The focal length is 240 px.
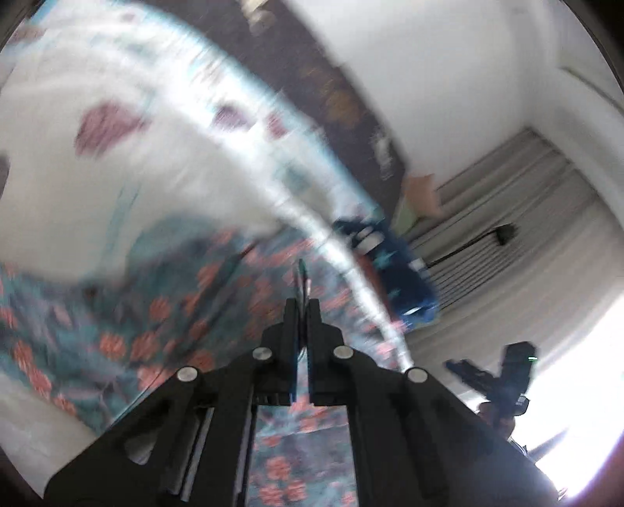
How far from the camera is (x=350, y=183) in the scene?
94.6 cm

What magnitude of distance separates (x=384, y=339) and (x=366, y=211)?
73.1 cm

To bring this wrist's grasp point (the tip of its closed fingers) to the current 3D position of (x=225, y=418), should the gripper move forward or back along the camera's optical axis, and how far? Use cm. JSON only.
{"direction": "back", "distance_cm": 8.0}

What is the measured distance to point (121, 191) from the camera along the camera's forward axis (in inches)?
6.82

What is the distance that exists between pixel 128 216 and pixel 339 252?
0.392m

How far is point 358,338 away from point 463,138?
1718mm

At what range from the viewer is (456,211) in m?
1.458

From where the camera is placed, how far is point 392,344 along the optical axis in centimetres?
46.4

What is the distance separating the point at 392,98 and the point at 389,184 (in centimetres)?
50.3

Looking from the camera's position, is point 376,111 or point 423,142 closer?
point 376,111

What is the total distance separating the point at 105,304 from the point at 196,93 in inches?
19.34

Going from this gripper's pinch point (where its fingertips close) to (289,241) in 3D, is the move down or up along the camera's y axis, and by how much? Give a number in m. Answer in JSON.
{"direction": "up", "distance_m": 0.042}

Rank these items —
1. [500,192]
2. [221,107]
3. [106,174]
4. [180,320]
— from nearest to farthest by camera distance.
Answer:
[180,320]
[106,174]
[221,107]
[500,192]

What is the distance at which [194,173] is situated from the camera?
0.803ft

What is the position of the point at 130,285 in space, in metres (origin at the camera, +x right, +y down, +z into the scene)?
(-0.108, 0.024, 0.121)

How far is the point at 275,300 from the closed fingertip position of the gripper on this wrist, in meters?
0.097

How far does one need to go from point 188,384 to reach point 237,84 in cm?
65.4

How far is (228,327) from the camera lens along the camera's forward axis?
0.161m

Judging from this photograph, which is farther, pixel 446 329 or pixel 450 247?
pixel 450 247

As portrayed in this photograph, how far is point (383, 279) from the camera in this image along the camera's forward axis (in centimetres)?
54.7

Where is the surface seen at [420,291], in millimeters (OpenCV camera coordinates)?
(268, 98, 489)

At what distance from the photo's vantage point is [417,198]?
1390mm

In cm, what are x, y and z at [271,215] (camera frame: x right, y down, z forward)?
(-3.8, -4.1, 29.7)

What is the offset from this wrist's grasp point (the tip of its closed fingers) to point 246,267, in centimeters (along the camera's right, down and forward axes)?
(-4.9, -1.7, 7.8)

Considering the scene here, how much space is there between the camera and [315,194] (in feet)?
2.359

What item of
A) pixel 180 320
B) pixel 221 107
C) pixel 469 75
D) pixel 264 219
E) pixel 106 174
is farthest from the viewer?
pixel 469 75

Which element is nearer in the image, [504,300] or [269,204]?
[269,204]
